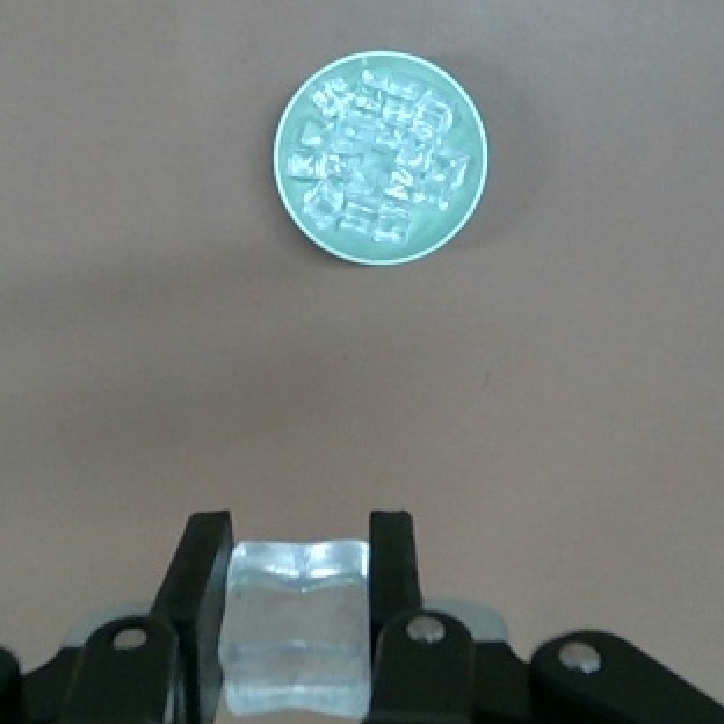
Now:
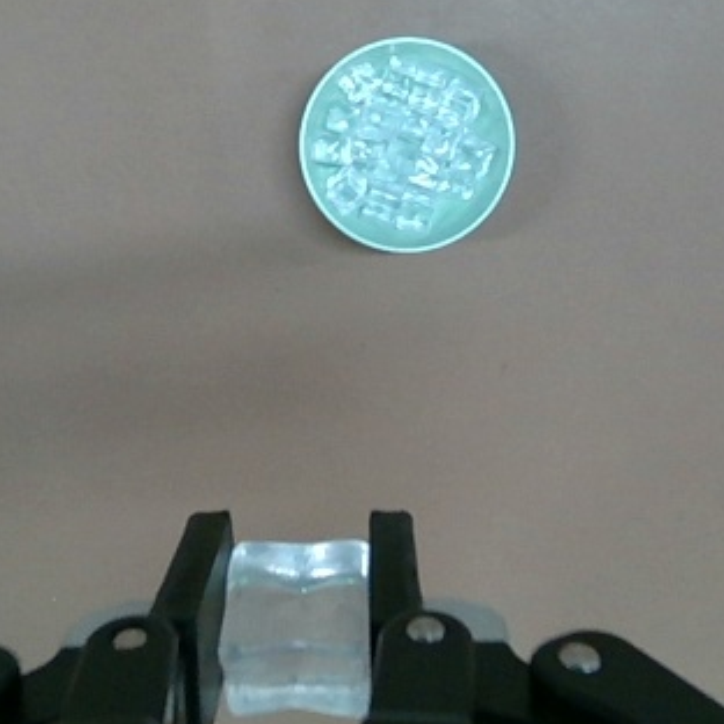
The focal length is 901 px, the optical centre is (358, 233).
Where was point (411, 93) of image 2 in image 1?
[385, 106]
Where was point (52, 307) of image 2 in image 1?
[35, 328]
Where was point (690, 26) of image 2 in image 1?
[661, 31]
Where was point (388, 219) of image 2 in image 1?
[366, 232]
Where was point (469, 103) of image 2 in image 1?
[442, 114]
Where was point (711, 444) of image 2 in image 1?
[696, 447]
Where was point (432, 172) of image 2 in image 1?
[408, 184]
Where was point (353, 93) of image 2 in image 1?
[327, 108]
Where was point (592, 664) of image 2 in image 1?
on the gripper
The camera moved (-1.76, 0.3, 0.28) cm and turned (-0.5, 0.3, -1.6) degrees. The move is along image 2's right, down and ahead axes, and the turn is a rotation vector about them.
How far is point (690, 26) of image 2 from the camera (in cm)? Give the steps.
Same point in image 1: (661, 31)
Lens distortion: small
Corrected for the turn = (661, 31) rotated by (0.5, -0.3, 1.6) degrees = (662, 32)
Parallax in x = 662 − 690 = -28 px
Pixels from centre = 662 − 358 = 304 px
Depth = (focal length × move right − pixels from centre × move ahead) / parallax = (901 × (-1.76) − 304 × 0.28) / (-28) = (-1585.76 − 85.12) / (-28) = -1670.88 / (-28) = 59.7 cm
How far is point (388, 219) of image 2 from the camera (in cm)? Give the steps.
Same point in image 1: (366, 232)
Lens distortion: small
Corrected for the turn = (366, 232) rotated by (0.5, -0.3, 1.6) degrees = (361, 224)
Parallax in x = 361 − 388 = -27 px
Pixels from centre = 361 − 358 = 3 px
Depth = (focal length × move right − pixels from centre × move ahead) / parallax = (901 × (-1.76) − 3 × 0.28) / (-27) = (-1585.76 − 0.84) / (-27) = -1586.6 / (-27) = 58.8 cm
